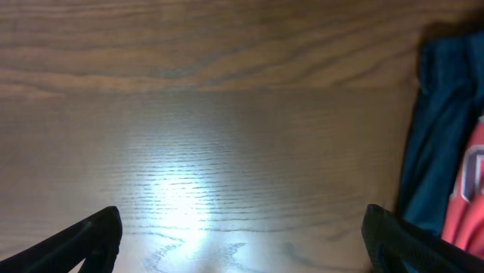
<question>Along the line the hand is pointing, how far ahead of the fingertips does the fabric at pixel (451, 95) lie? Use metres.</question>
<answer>Close to 0.154 m.</answer>
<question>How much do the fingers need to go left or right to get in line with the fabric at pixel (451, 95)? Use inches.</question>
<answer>Roughly 7.8 in right for the fabric at pixel (451, 95).</answer>
